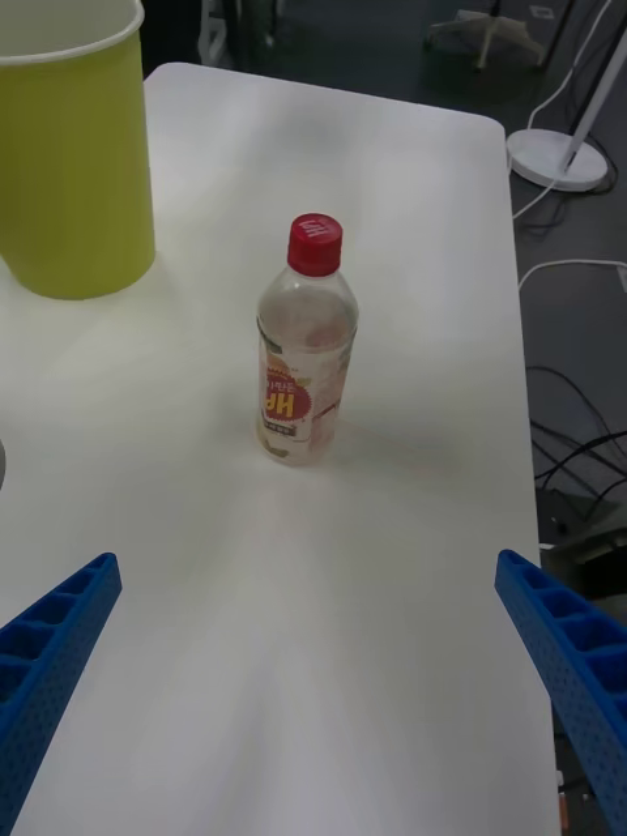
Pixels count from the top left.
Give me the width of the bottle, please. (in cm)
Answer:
Maybe 6.1 centimetres.
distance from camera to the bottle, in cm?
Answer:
I'd estimate 31.8 centimetres.
